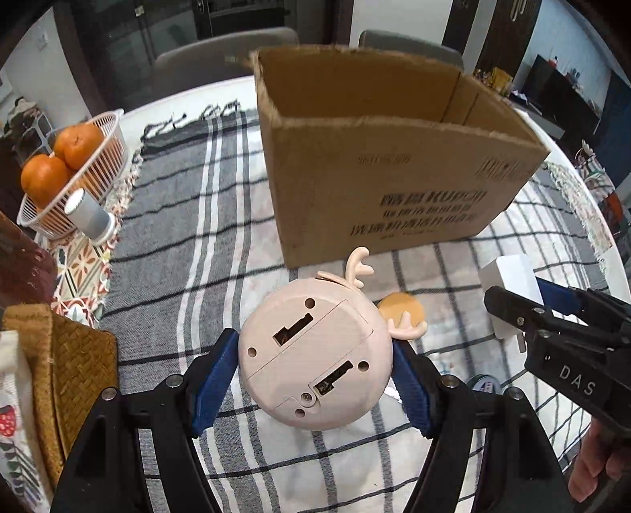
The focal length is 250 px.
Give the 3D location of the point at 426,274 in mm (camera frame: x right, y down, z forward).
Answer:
(112, 17, 231)

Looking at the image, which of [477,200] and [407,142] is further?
[477,200]

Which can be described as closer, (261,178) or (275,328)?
(275,328)

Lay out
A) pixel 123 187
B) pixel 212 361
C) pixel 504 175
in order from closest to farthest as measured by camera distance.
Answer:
pixel 212 361, pixel 504 175, pixel 123 187

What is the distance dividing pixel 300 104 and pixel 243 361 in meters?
0.230

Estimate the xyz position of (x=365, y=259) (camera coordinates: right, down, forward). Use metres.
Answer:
(0.048, 0.003, 0.235)

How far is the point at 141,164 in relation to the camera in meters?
0.297

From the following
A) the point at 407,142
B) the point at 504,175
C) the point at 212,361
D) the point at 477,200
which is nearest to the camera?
the point at 212,361

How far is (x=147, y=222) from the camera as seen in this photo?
24.6cm

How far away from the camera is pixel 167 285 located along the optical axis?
21.3cm

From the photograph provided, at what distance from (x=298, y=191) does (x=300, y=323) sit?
0.071 m

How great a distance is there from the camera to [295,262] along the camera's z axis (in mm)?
212

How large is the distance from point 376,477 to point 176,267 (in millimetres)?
274

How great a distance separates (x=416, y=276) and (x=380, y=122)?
6.66 inches

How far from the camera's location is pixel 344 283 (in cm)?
10.4

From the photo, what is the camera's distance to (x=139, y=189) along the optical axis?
272mm

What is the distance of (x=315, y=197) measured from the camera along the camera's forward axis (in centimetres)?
13.8

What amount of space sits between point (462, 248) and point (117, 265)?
1.301 ft

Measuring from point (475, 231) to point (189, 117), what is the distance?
482 mm

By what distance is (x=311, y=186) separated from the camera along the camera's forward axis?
128mm

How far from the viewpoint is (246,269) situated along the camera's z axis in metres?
0.225

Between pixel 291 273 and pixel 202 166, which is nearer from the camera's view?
pixel 291 273

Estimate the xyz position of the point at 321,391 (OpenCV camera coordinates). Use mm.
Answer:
(3, 54, 89)
